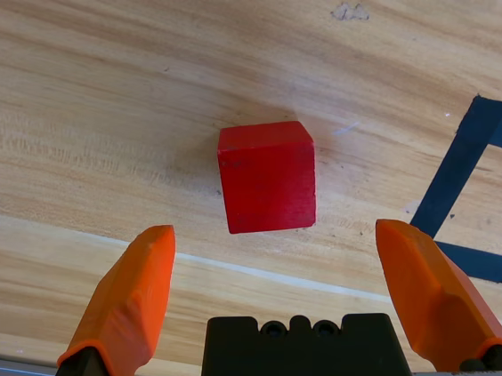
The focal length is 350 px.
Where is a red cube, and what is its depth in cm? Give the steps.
Location: (266, 160)
Edge pixels: (222, 181), (314, 172)
Apparent size = √((314 − 222)² + (181 − 172)²) = 92 px
True size ≈ 3.9 cm
Distance from the camera = focal length × true size / apparent size = 350 × 3.9 / 92 = 14.8 cm
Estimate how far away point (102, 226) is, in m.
0.199
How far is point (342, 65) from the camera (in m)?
0.167
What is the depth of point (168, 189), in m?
0.191
